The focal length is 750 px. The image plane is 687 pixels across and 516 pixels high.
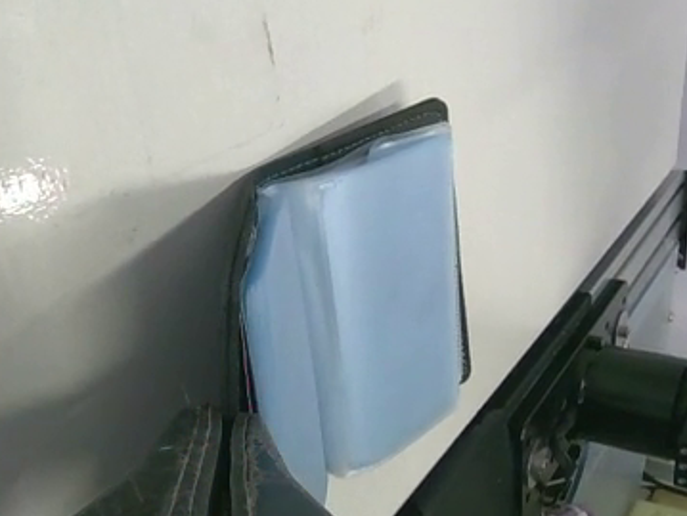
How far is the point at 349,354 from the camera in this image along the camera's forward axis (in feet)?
0.670

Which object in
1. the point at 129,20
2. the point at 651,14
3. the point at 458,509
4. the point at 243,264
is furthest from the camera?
the point at 651,14

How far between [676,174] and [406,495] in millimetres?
491

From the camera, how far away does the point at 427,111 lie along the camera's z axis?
265 mm

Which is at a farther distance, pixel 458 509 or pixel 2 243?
pixel 458 509

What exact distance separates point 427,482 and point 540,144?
0.560ft

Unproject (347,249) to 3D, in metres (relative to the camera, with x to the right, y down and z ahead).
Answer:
(0.001, -0.002, 0.197)

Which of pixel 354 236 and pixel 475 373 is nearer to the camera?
pixel 354 236

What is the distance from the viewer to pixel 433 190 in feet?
0.730

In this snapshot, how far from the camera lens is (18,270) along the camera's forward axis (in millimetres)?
140

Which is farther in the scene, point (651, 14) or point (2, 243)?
point (651, 14)

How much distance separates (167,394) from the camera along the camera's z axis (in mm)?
179

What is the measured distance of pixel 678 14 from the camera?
0.583m

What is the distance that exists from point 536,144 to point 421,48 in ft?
0.424

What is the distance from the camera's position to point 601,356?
467 millimetres

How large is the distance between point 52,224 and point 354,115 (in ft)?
0.378

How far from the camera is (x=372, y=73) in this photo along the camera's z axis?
24.2 cm

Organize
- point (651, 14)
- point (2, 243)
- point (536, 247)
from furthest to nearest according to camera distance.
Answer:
point (651, 14)
point (536, 247)
point (2, 243)

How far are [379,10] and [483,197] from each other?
4.43 inches

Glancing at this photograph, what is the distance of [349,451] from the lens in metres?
0.212

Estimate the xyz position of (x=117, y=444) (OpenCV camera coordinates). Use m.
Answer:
(-0.052, 0.043, 0.166)

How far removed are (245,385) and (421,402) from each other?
76 millimetres

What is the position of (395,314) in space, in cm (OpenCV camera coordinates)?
(1.4, 1.6, 21.7)
